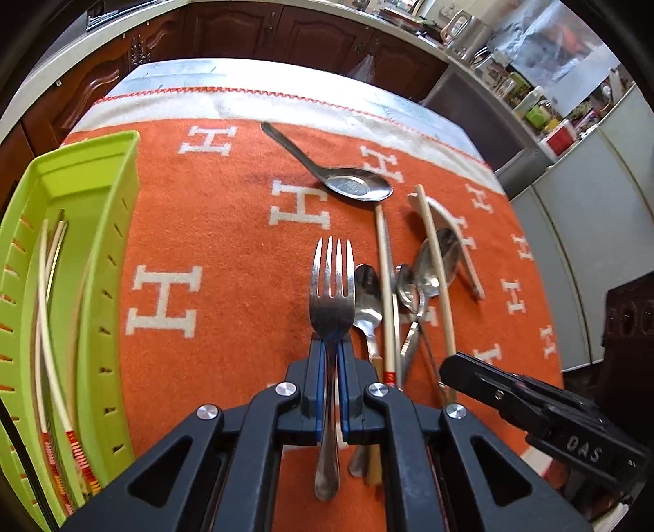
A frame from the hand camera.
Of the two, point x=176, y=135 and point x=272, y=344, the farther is point x=176, y=135.
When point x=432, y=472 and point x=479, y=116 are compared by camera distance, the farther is point x=479, y=116.
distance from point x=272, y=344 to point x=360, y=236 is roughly 106 millimeters
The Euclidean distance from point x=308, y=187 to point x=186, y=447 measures 192 millimeters.
